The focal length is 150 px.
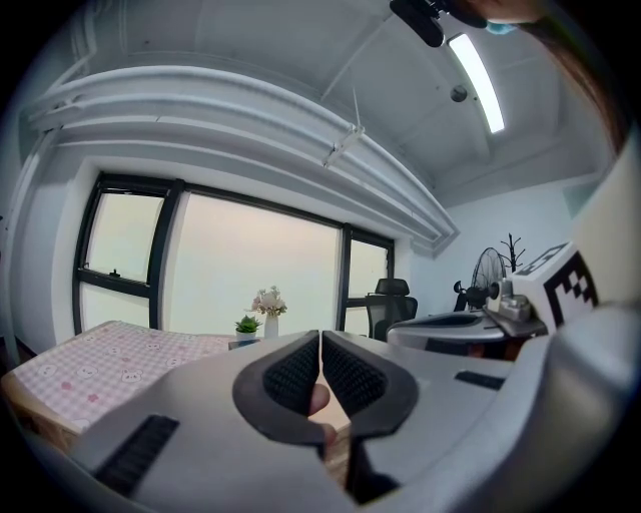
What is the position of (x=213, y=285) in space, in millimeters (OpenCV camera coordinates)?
(-860, 236, 1073)

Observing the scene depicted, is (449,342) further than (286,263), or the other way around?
(286,263)

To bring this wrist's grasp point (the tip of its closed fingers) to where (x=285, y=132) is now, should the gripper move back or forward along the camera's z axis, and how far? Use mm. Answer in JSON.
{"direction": "forward", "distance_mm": 679}

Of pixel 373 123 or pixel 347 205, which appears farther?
pixel 373 123

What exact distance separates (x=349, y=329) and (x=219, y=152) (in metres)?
2.055

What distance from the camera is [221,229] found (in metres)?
1.140

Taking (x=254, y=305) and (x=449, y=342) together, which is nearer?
(x=449, y=342)

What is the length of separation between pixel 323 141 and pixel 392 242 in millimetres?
1694

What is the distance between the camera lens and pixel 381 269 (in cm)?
201.0

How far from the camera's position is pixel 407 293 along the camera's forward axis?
1.384 metres

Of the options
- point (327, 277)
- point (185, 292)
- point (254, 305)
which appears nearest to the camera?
point (254, 305)

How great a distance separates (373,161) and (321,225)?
0.823 metres

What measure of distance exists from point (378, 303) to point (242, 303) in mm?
1270

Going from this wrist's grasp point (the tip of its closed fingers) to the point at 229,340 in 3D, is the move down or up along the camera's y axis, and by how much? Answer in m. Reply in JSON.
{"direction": "down", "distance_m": 0.421}

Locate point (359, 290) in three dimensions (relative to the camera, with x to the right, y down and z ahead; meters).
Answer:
(0.471, 0.410, 1.765)

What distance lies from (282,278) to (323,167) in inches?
40.46

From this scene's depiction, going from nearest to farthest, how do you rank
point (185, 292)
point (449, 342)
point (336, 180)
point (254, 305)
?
point (449, 342), point (254, 305), point (185, 292), point (336, 180)

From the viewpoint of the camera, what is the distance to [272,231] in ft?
4.450

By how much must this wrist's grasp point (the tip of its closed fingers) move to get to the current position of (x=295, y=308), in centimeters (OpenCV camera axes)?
(-23.6, 44.5, 128.4)

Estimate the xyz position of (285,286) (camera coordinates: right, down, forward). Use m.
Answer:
(-0.314, 0.279, 1.370)

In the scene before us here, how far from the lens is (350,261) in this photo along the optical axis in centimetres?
166.5

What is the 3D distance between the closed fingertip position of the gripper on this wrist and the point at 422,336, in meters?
0.076

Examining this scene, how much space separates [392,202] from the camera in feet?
5.051

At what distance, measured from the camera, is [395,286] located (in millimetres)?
1444

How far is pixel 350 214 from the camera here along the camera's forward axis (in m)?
1.452

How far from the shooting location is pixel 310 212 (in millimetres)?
1506

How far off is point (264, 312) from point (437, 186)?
3.586 metres
